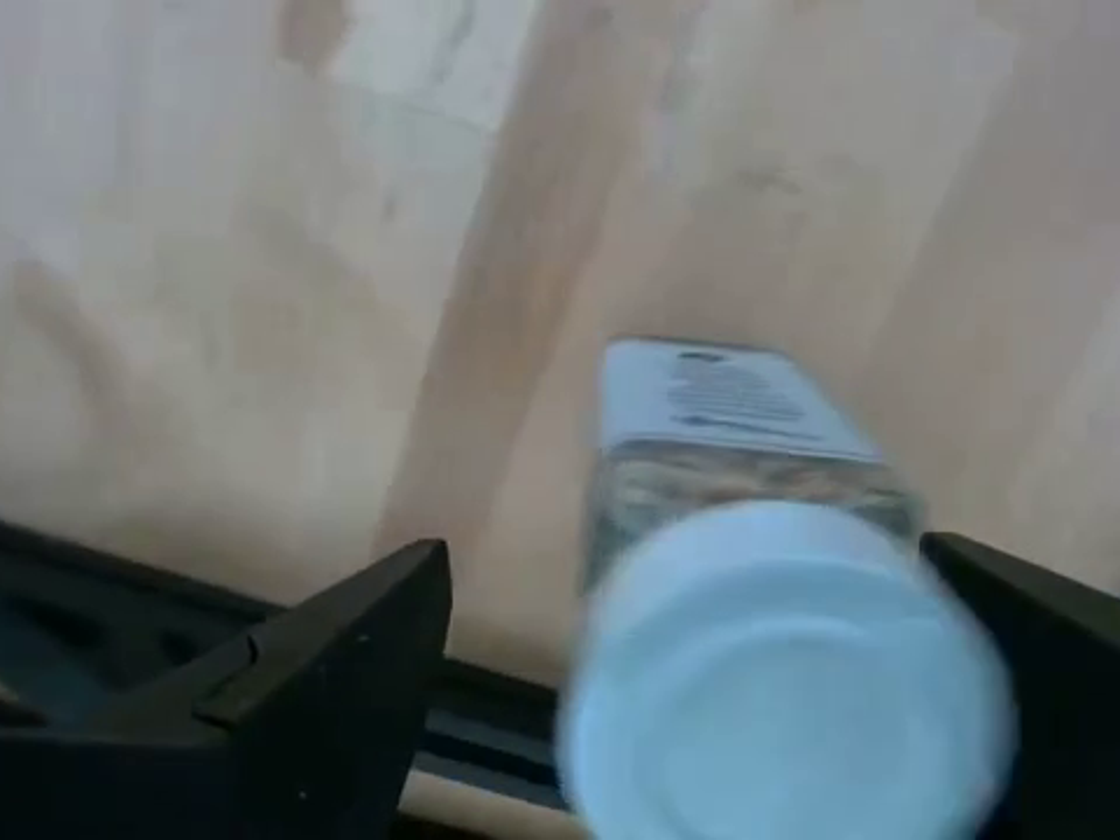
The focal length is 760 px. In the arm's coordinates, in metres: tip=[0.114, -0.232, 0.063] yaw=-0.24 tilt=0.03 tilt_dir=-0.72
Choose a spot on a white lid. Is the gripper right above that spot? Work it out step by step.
White lid: pixel (775, 654)
Going straight down, the gripper lands at: (677, 559)
Gap right in the picture ≈ 0.005 m
Gap up in the picture ≈ 0.015 m (measured in the arm's xy plane; from this camera angle, the point appears below the landing spot)
Picture right, in the arm's axes = (cos(yaw), sin(yaw)) = (cos(-0.24), sin(-0.24)) = (0.971, -0.238)
Picture up, in the arm's axes = (-sin(yaw), cos(yaw)) = (0.238, 0.971)
Move = gap right × picture right + gap up × picture up = 0.005 × (0.971, -0.238) + 0.015 × (0.238, 0.971) = (0.008, 0.013) m
New position = tip + move = (0.114, -0.232) + (0.008, 0.013) = (0.122, -0.219) m
Length of the move = √(0.008² + 0.013²) = 0.015 m
Lined up (within 0.02 m)? 0.015 < 0.02, so yes
